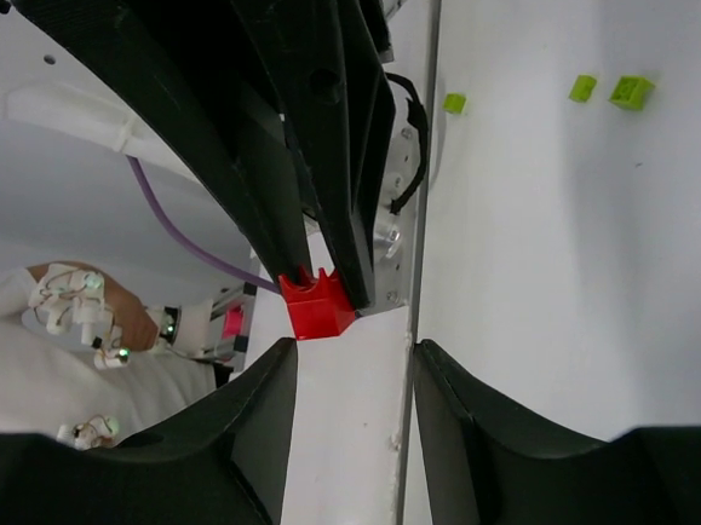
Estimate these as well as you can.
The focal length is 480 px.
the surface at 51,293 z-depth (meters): 0.905
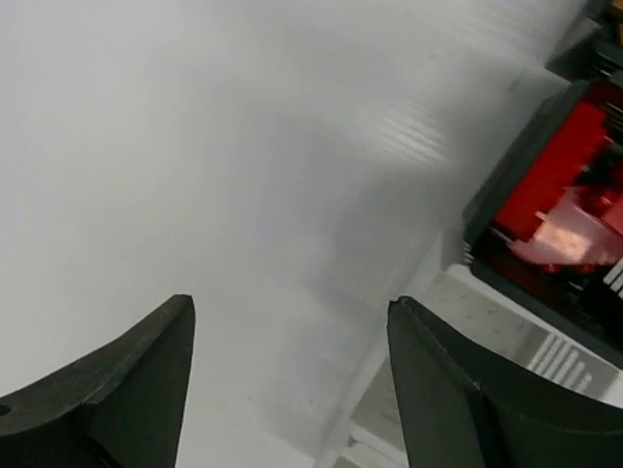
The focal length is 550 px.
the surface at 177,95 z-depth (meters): 0.333
